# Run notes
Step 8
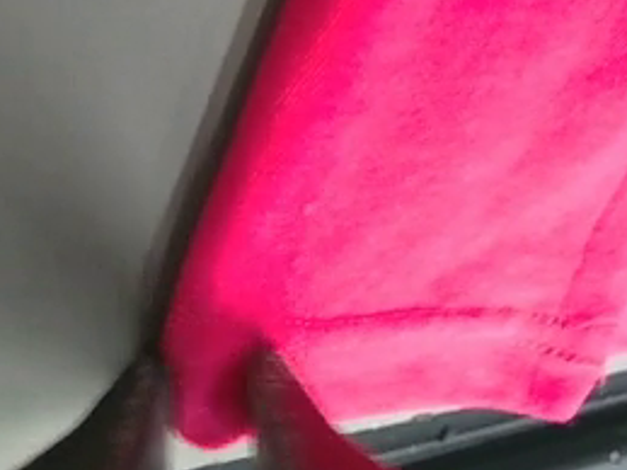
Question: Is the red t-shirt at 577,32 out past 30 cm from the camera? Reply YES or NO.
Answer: NO.

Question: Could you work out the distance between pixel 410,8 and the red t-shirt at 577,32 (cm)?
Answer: 3.3 cm.

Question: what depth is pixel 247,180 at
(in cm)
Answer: 12.6 cm.

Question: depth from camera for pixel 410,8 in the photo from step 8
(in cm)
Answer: 12.0 cm.

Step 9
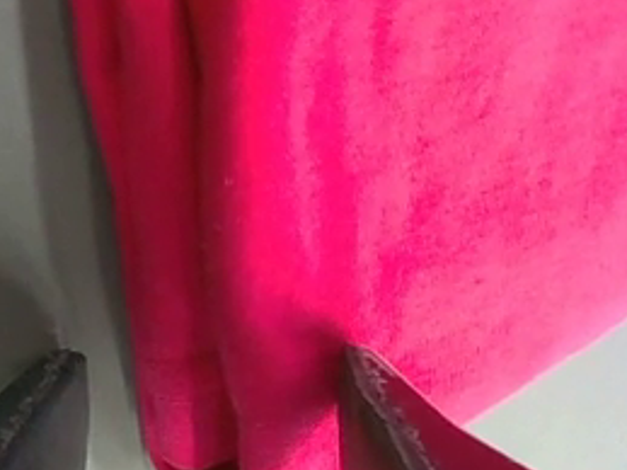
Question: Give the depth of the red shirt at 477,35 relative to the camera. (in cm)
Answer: 16.0 cm.

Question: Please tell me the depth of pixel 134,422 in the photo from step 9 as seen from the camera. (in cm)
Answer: 16.1 cm.

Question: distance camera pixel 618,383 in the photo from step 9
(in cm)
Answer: 29.4 cm.

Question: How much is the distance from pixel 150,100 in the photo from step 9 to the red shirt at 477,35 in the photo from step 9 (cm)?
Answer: 6.1 cm.

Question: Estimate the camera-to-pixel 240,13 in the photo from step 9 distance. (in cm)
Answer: 11.9 cm.

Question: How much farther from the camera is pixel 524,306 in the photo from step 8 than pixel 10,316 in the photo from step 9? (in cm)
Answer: 4.0 cm.

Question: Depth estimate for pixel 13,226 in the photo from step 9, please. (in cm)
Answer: 13.0 cm.

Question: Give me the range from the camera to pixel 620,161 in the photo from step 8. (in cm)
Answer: 16.6 cm.

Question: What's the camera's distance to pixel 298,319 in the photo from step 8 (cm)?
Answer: 14.6 cm.

